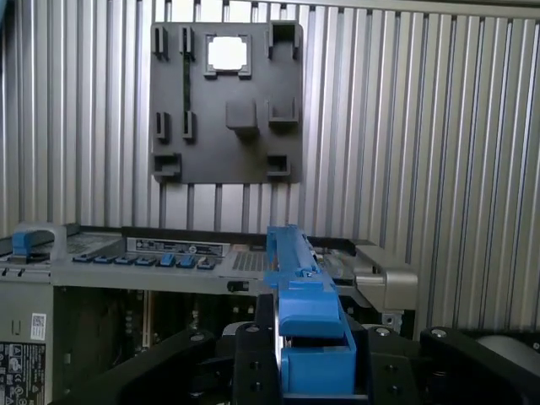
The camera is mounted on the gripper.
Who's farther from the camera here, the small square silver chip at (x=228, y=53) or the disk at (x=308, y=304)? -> the small square silver chip
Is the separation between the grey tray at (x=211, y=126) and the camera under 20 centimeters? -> no
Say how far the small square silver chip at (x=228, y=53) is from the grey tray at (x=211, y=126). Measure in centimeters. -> 10.1 centimeters
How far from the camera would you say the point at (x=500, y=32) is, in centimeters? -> 47.5 centimeters
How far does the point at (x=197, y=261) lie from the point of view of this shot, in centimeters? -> 35.0 centimeters
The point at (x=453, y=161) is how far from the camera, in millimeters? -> 481 millimeters
